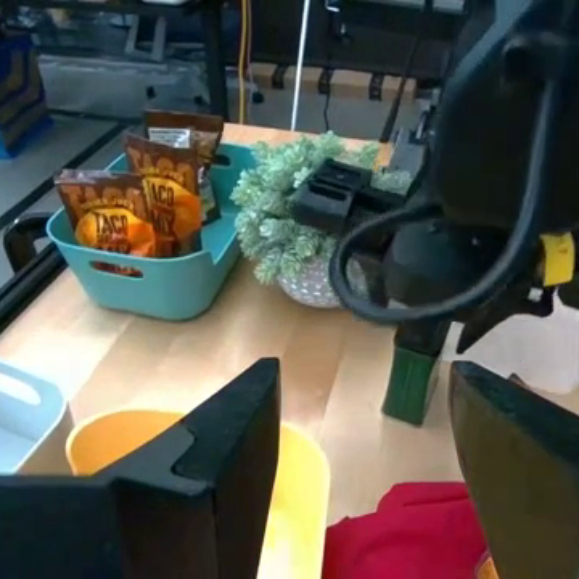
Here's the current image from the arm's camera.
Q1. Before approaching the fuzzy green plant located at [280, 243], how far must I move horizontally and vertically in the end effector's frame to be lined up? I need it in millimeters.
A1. left 31, down 47

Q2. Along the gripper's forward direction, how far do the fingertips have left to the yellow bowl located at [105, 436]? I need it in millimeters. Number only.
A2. 152

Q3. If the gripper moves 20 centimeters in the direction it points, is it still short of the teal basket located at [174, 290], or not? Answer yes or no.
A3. yes

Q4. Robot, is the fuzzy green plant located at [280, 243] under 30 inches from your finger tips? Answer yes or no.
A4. yes

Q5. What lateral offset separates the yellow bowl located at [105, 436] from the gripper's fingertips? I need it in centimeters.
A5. left 12.4

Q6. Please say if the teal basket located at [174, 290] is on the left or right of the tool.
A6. left

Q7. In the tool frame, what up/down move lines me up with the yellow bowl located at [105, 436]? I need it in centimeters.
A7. down 12.0

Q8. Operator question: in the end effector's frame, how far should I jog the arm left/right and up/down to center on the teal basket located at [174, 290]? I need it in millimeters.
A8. left 118, down 86

